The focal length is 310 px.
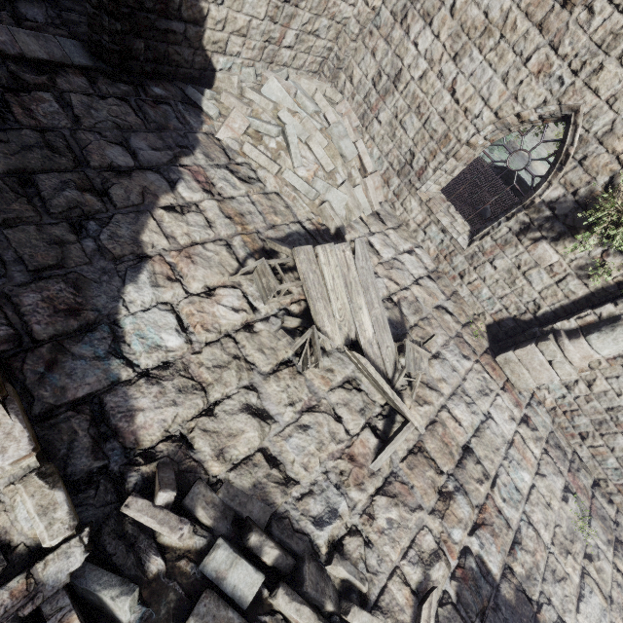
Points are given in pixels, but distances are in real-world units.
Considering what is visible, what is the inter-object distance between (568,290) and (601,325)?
972 millimetres

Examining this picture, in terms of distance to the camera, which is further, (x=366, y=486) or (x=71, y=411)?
(x=366, y=486)

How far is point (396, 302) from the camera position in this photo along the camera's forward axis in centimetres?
728

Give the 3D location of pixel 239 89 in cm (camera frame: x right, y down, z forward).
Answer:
(-169, -525, 736)

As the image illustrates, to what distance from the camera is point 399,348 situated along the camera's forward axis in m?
6.59

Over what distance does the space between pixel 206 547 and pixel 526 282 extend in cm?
830

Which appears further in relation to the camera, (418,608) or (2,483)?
(418,608)

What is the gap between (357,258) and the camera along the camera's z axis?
5.73 m

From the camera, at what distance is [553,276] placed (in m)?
7.17

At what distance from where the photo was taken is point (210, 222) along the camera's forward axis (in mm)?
5703

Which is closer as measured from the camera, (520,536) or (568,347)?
(520,536)

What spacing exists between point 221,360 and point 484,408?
589 cm

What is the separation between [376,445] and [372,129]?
27.1 ft

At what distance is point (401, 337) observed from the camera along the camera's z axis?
6.79 m

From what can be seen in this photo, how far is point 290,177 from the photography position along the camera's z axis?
7.00 metres

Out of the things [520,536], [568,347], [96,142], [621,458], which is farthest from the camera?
[621,458]

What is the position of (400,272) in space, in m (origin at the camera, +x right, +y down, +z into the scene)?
(2.27, -1.00, 7.93)

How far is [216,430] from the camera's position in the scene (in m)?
4.16

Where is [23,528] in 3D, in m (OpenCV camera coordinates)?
(-2.37, 1.79, 2.57)

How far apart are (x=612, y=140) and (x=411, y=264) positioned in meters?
4.32

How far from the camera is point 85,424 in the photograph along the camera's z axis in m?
3.54

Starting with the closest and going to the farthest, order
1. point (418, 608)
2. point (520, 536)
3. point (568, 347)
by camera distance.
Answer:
point (418, 608) < point (520, 536) < point (568, 347)

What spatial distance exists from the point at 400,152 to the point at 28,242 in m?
8.35
